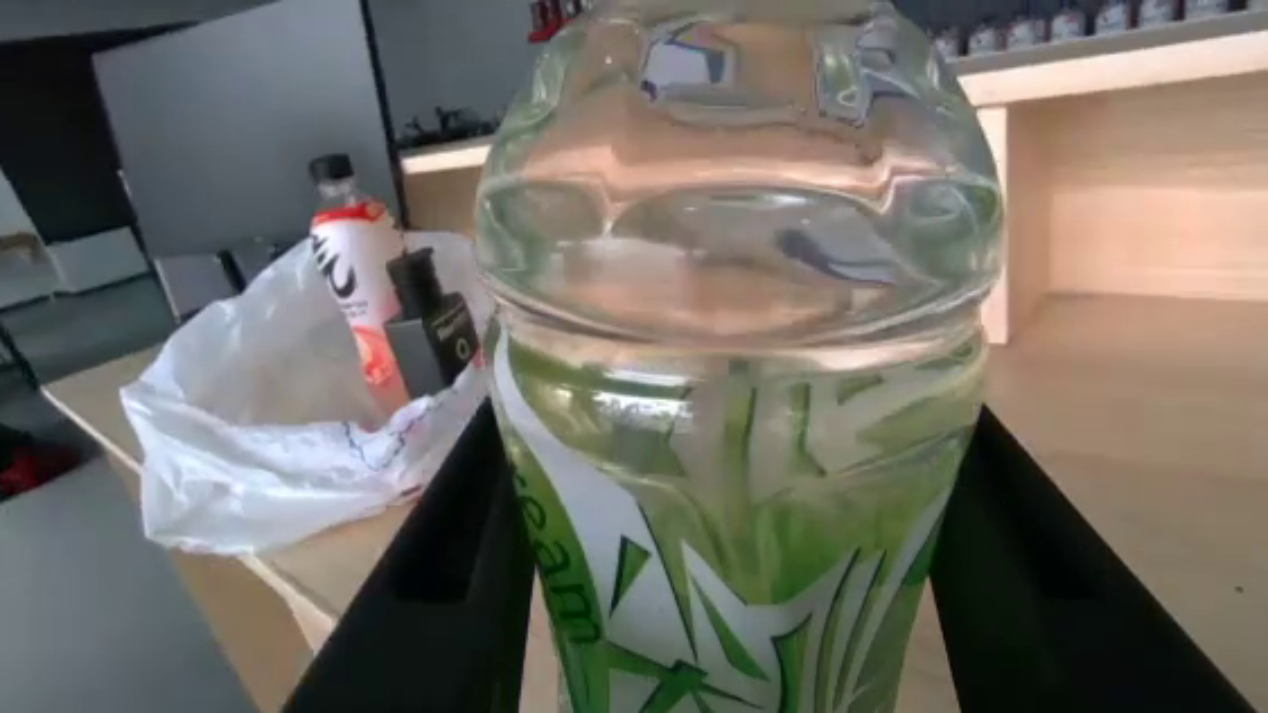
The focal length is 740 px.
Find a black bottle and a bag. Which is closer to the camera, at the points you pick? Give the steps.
Black bottle: pixel (432, 335), depth ≈ 52.6 cm
Bag: pixel (280, 461), depth ≈ 43.8 cm
Comparison: 43.8 < 52.6
Closer: bag
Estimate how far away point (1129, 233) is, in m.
0.489
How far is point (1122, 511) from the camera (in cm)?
31.9
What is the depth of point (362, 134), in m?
0.914
